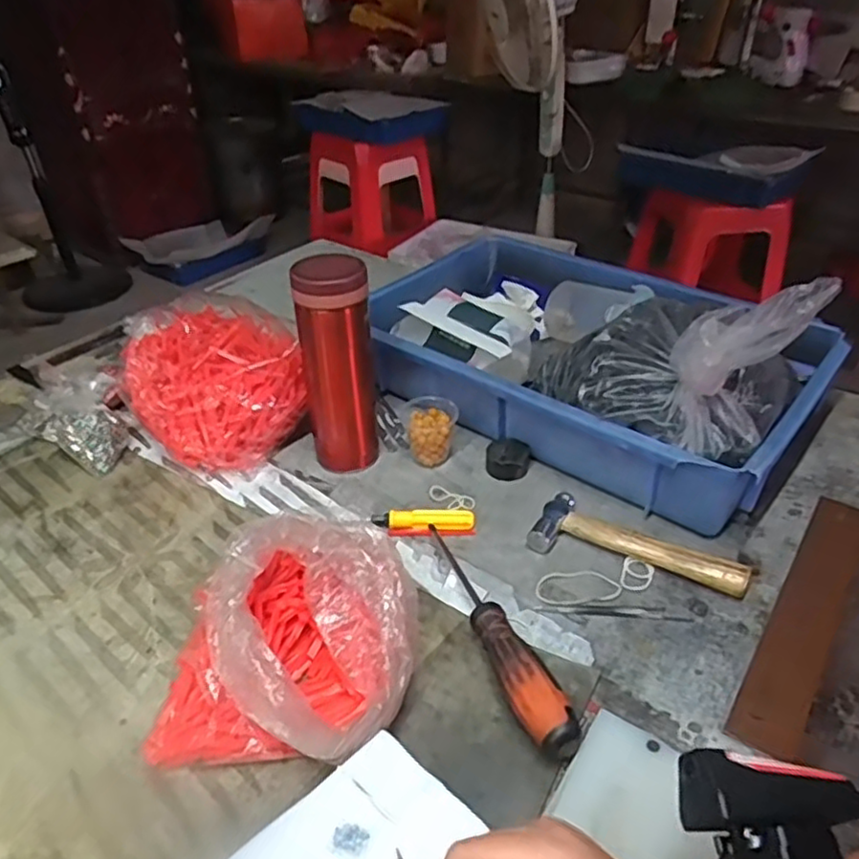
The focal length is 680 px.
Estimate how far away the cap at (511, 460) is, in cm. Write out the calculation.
Edge pixels: (485, 459), (531, 459)
Real span across the view ≈ 4.2 cm
Span in the image = 531 − 485 = 46 px
Depth = focal length × real span ÷ span in the image = 680 × 4.2 ÷ 46 = 62.1 cm
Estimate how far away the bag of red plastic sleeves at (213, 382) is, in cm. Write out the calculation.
Edge pixels: (120, 382), (306, 382)
Real span across the view ≈ 17.8 cm
Span in the image = 306 − 120 = 186 px
Depth = focal length × real span ÷ span in the image = 680 × 17.8 ÷ 186 = 65.1 cm
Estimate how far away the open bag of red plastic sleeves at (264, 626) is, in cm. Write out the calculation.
Edge pixels: (179, 657), (414, 657)
Real span across the view ≈ 14.3 cm
Span in the image = 414 − 179 = 235 px
Depth = focal length × real span ÷ span in the image = 680 × 14.3 ÷ 235 = 41.4 cm
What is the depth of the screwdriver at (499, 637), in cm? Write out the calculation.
Edge pixels: (428, 527), (576, 749)
Real span across the view ≈ 18.1 cm
Span in the image = √((576 − 428)² + (749 − 527)²) = 267 px
Depth = focal length × real span ÷ span in the image = 680 × 18.1 ÷ 267 = 46.1 cm
